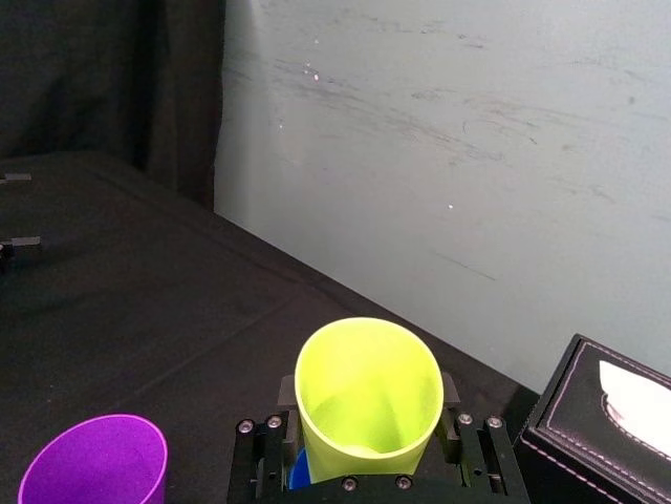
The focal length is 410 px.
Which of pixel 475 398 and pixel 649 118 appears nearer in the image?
pixel 475 398

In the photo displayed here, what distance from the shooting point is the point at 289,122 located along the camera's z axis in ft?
2.703

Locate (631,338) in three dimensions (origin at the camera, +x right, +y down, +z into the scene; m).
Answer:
(0.396, 0.108, 0.554)

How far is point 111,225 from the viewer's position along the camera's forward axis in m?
0.557

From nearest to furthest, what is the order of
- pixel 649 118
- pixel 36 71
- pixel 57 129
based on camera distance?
pixel 649 118
pixel 36 71
pixel 57 129

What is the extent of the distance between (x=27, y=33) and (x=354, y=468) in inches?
31.40

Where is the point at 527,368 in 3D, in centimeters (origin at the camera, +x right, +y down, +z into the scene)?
(30.6, 17.8, 66.7)

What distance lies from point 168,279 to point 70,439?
0.886 ft

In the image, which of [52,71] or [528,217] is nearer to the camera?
[528,217]

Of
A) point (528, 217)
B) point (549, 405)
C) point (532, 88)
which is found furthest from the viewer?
point (528, 217)

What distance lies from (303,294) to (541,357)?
411 millimetres

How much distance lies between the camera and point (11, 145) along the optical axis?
68.8 cm

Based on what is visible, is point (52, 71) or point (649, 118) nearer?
point (649, 118)

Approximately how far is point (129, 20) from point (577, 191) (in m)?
0.745

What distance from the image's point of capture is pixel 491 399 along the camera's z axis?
381 mm

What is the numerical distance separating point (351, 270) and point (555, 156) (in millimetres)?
432

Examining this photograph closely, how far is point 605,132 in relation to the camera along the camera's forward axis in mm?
500

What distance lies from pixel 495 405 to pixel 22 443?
1.233 ft

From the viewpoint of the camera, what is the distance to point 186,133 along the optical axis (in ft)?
2.636

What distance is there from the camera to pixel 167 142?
82.5 cm

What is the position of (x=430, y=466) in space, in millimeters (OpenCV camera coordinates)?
(70, 160, 316)

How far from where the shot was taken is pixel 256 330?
42.1 centimetres

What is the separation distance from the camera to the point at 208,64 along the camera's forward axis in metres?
0.743
